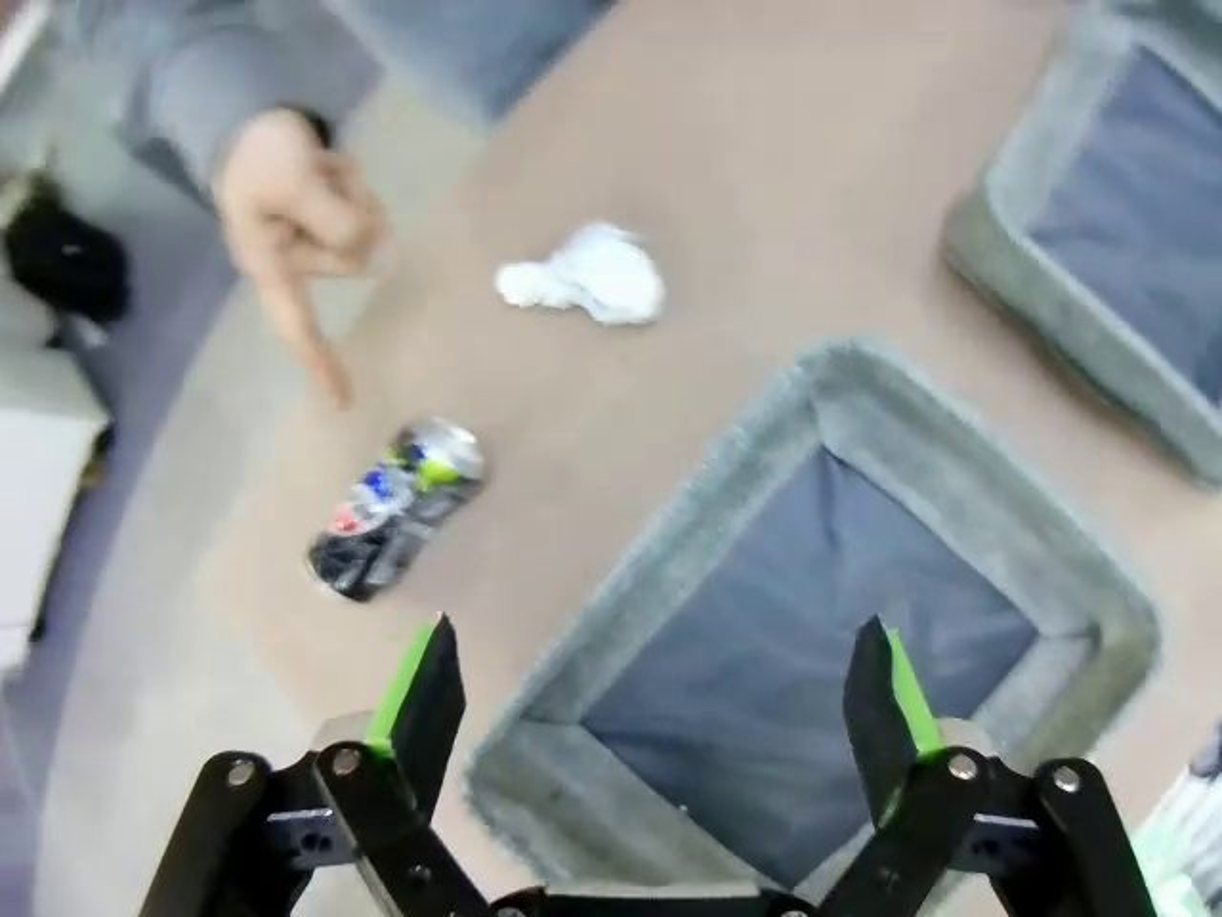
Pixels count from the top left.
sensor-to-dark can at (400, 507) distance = 36.6 cm.
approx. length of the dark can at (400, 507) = 12.0 cm.
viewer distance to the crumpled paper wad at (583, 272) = 35.8 cm.
